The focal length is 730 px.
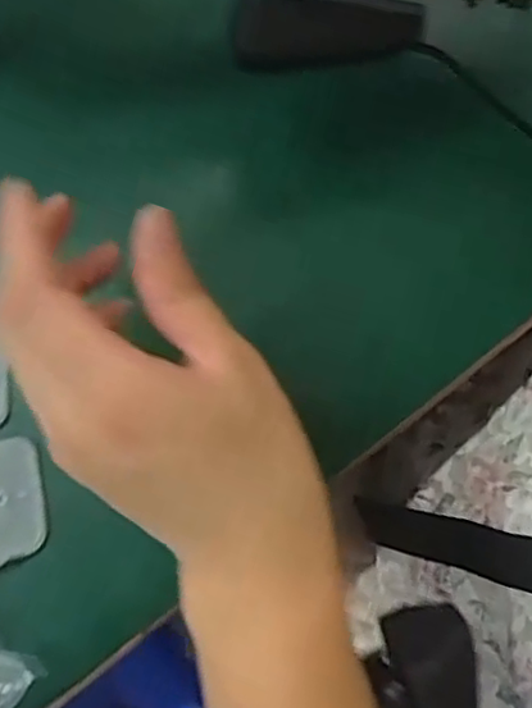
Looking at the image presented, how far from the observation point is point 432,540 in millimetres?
377

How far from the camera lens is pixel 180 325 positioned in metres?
0.228

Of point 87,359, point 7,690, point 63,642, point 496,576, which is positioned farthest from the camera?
point 496,576

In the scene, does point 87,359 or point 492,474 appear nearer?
point 87,359

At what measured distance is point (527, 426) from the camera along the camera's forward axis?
0.358 m

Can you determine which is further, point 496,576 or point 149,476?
point 496,576

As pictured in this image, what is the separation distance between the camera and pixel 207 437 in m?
0.214

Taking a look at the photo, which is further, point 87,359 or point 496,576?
point 496,576

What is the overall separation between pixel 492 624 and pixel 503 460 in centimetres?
7.3

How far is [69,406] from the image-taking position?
0.696ft

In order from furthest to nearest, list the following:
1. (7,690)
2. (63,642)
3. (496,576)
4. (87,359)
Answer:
(496,576), (63,642), (7,690), (87,359)

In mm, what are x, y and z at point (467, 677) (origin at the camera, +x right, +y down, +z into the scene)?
(69, 109, 268)

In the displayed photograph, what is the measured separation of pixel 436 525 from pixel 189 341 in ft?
0.655

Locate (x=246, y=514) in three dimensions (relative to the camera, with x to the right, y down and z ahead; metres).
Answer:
(-0.005, 0.045, 0.220)

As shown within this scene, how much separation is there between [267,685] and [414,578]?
0.603ft

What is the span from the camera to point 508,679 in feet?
1.158

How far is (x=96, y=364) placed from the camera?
0.685 ft

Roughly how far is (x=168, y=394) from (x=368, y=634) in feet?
0.894

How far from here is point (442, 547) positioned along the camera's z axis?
0.372m

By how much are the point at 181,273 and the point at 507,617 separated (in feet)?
0.748

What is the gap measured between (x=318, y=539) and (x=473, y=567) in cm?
15.5

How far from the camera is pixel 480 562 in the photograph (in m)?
0.350

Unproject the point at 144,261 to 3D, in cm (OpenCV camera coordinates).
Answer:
(-3.7, -2.9, 22.6)
